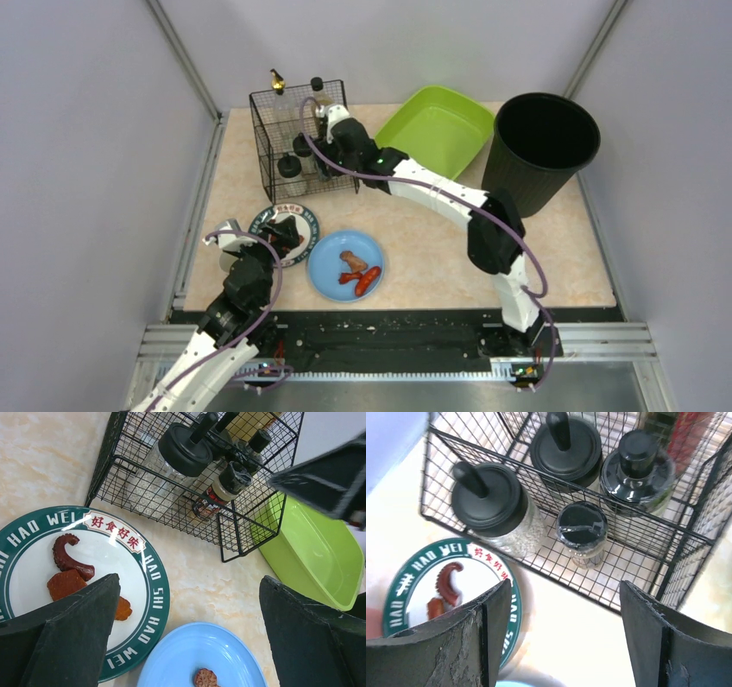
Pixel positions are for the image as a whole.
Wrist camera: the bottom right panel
**So is the small black-capped jar at <581, 530> left of the fingers, or right of them?
A. left B. right**
B. right

**How far in the gripper's pointing direction does the basket at <672, 526> lie beyond the fingertips?
A. 104 mm B. 67 mm C. 28 mm D. 43 mm**
D. 43 mm

**Along the gripper's pointing direction, how far is the fingertip plane from the small black-capped jar at <581, 530>?
A. 56 mm B. 32 mm**
A. 56 mm

**Should you shift left or right to be lined up with the basket at <672, 526>?
A. right B. left**
A. right

